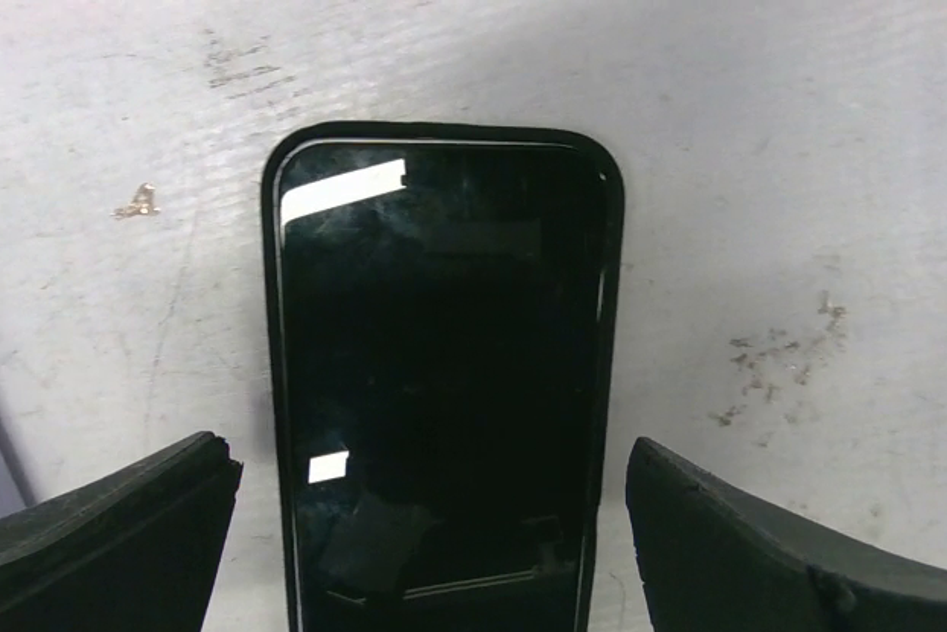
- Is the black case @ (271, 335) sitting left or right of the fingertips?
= left
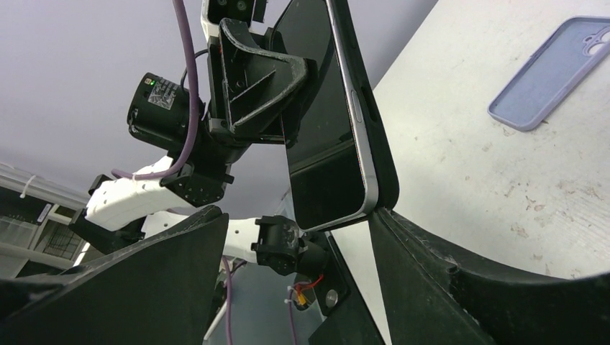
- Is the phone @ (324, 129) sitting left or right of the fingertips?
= right
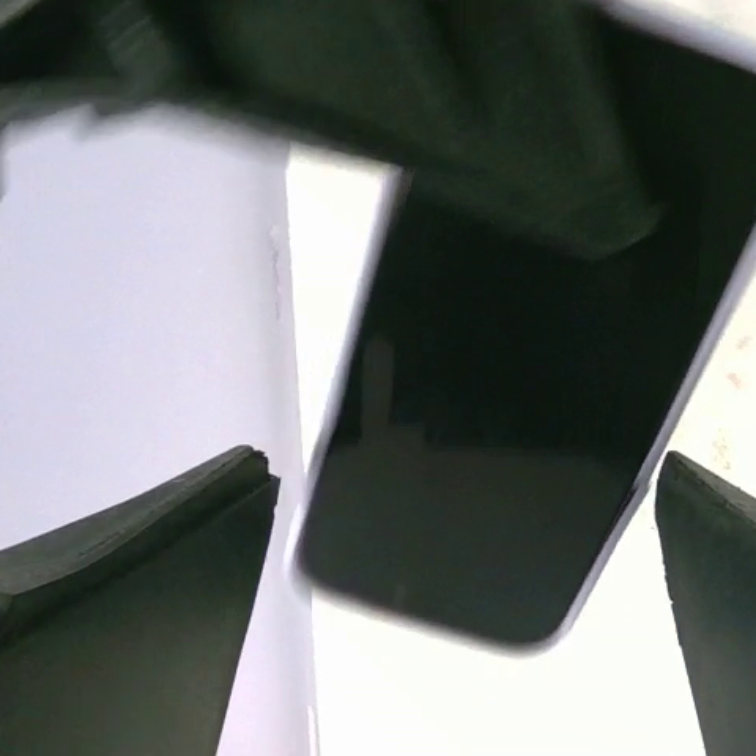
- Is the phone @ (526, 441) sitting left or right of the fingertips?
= right
